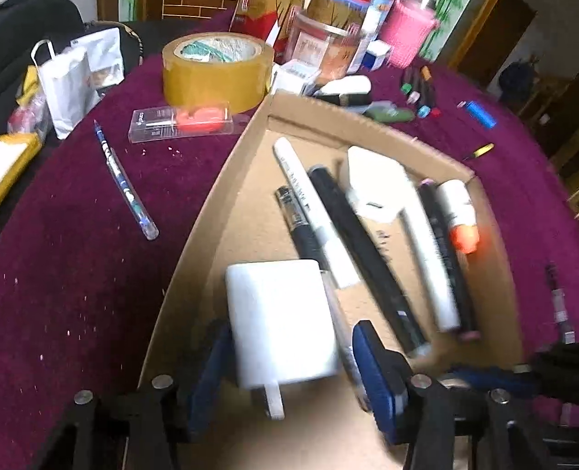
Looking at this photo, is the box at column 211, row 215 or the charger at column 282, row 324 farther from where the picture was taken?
The box is farther.
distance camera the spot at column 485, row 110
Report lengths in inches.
19.8 in, roughly.
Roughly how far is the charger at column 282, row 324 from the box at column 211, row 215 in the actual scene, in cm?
Approximately 6.6 cm.
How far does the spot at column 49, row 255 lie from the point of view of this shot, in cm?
I'd say 13.2 cm.
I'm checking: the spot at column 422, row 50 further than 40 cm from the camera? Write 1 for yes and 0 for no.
1
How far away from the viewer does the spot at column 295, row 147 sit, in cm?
22.7 cm from the camera.
